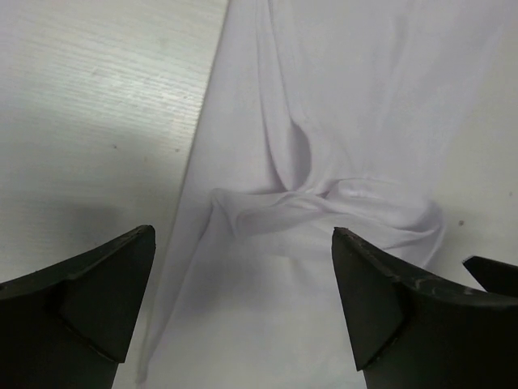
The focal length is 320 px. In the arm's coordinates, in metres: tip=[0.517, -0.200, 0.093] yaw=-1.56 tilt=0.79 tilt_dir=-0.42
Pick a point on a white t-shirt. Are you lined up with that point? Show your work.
White t-shirt: pixel (340, 89)
Spot straight below the gripper: (203, 204)
Gap right in the image ≈ 0.103 m
Gap up in the image ≈ 0.080 m
Image right, in the arm's axes = (cos(yaw), sin(yaw)) = (cos(-1.56), sin(-1.56)) = (0.011, -1.000)
Image up, in the arm's axes = (-sin(yaw), cos(yaw)) = (1.000, 0.011)
Move = gap right * image right + gap up * image up = 0.103 * (0.011, -1.000) + 0.080 * (1.000, 0.011) = (0.081, -0.102) m
New position = tip + move = (0.517, -0.200) + (0.081, -0.102) = (0.598, -0.302) m
Length of the move = sqrt(0.081^2 + (-0.102)^2) = 0.130 m
Lined up (within 0.02 m)? 0.130 >= 0.02, so no
